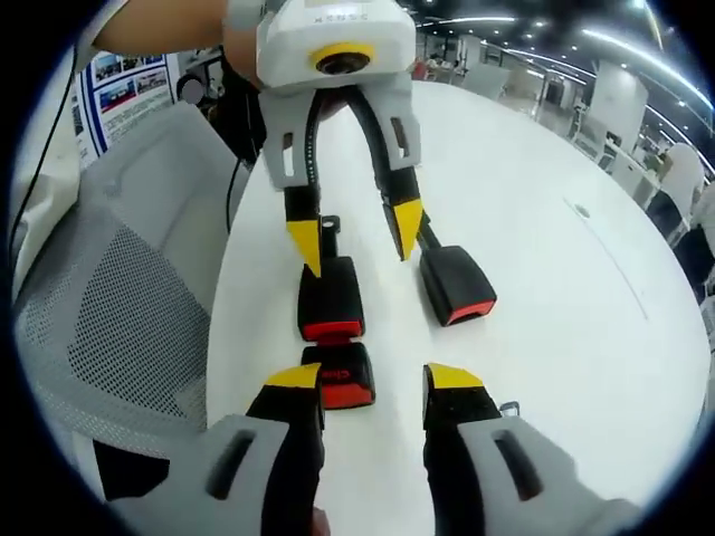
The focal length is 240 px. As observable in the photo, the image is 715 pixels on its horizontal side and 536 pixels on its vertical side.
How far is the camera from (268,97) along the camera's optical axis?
10.4 cm

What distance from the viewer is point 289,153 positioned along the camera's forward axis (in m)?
0.13

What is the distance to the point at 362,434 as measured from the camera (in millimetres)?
144

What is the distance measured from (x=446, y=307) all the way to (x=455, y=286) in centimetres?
2.1

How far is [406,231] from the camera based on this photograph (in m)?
0.16

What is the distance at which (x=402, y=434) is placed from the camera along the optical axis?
14.3 centimetres

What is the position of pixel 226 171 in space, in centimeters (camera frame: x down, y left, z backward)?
(-16.1, 22.8, -32.3)

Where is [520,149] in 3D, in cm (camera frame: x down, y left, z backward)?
(-31.6, -41.3, -46.8)

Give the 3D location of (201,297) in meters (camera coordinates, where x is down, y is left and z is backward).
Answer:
(0.035, 0.196, -0.237)

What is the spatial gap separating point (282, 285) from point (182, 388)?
0.15 metres

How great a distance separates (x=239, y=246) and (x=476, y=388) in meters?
0.28

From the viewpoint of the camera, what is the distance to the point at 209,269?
0.874 ft

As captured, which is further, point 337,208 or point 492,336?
point 337,208

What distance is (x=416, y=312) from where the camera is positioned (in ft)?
0.69

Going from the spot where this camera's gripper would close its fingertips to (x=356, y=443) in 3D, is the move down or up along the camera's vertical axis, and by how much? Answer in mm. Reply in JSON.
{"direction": "down", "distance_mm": 67}

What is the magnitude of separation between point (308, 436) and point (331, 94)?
0.18 m

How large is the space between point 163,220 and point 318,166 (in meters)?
0.26

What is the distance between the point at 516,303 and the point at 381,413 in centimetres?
17.7

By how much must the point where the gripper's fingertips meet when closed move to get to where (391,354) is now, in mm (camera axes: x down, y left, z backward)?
(9, -19, -60)

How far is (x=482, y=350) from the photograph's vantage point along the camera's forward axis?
185 millimetres

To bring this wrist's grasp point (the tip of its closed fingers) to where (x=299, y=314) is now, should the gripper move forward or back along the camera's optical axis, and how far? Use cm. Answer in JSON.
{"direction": "forward", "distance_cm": 4.6}

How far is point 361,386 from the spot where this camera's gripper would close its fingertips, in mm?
22

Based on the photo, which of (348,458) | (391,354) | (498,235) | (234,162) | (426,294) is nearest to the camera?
(348,458)

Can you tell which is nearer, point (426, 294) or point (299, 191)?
point (299, 191)

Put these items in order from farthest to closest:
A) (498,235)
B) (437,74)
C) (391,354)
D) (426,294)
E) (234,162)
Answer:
(437,74) > (234,162) > (498,235) > (426,294) > (391,354)

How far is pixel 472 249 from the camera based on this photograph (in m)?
0.26

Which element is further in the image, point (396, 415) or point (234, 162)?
point (234, 162)
